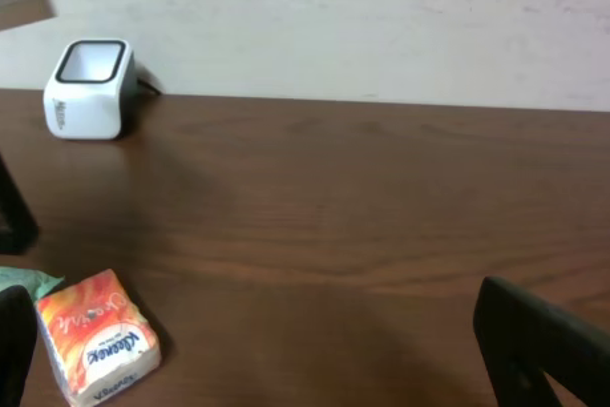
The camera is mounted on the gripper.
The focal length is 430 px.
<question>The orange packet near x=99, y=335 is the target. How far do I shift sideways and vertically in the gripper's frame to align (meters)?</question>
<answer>Go 0.084m to the left and 0.116m down.</answer>
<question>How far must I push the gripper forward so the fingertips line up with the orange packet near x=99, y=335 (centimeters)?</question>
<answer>Estimated 10.8cm.</answer>
